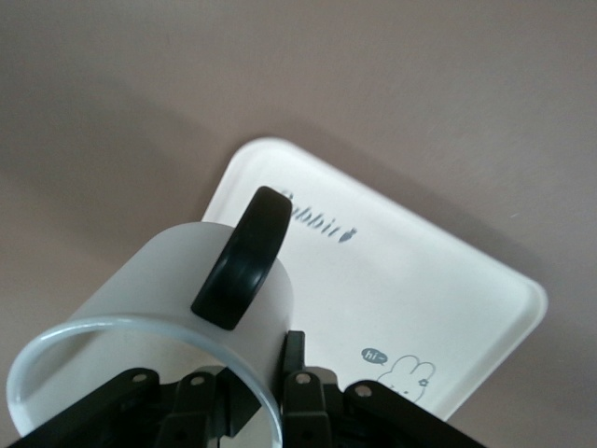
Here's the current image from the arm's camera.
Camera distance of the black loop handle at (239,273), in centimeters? Maybe 10.1 centimeters.
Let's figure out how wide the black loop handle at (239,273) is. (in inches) It's about 0.5 inches across.
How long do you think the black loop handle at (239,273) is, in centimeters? close to 4.3 centimeters
